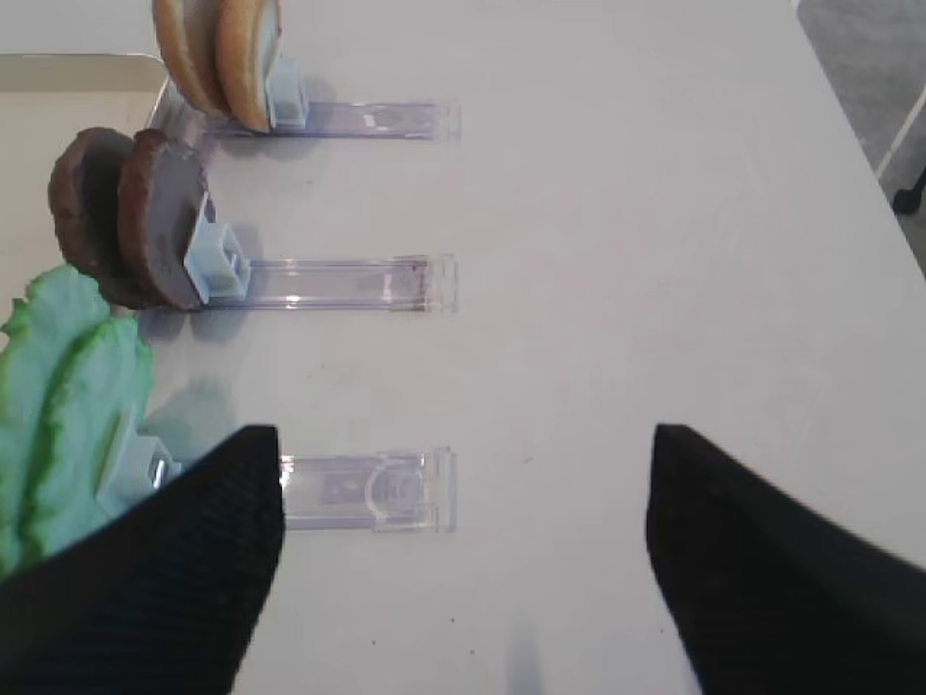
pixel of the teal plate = not visible
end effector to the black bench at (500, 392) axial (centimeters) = not in this picture
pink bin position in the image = not found
pixel of the lettuce = (58, 390)
